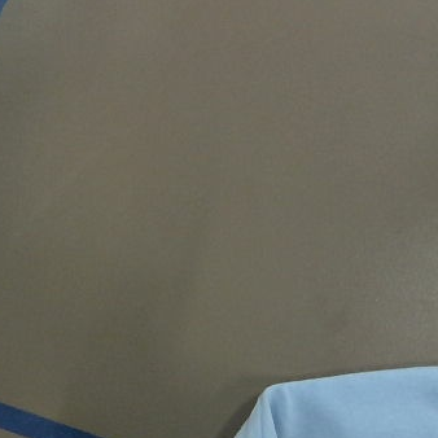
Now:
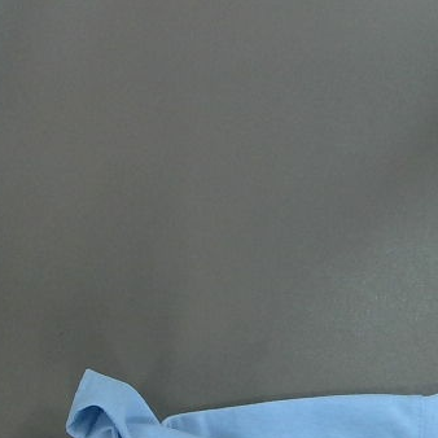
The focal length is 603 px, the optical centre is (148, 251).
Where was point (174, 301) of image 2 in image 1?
[252, 274]
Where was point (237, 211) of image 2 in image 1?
[312, 186]
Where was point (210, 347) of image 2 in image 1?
[289, 319]
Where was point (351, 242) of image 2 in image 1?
[430, 215]
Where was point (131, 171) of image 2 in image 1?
[205, 149]
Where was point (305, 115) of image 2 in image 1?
[378, 89]
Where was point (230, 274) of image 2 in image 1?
[306, 247]
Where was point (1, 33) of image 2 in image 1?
[75, 19]
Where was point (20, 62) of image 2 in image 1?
[94, 47]
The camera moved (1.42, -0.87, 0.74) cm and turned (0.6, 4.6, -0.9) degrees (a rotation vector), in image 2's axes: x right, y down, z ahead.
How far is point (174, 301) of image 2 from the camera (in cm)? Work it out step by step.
Match in image 1: (252, 274)
Lens distortion: small
Without the rotation = (252, 274) rotated by (-0.6, -4.6, 0.9) degrees = (202, 281)
Parallax in x = 202 - 174 = 28 px
Pixels from centre = 202 - 148 = 54 px
Depth = (focal length · move right - pixels from centre · move ahead) / parallax = (603 · 1.42 - 54 · 0.74) / 28 = (856.26 - 39.96) / 28 = 816.3 / 28 = 29.2 cm
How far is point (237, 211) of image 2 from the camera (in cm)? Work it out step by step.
Match in image 1: (312, 186)
Lens distortion: small
Without the rotation = (312, 186) rotated by (-0.6, -4.6, 0.9) degrees = (262, 196)
Parallax in x = 262 - 237 = 25 px
Pixels from centre = 262 - 148 = 114 px
Depth = (focal length · move right - pixels from centre · move ahead) / parallax = (603 · 1.42 - 114 · 0.74) / 25 = (856.26 - 84.36) / 25 = 771.9 / 25 = 30.9 cm
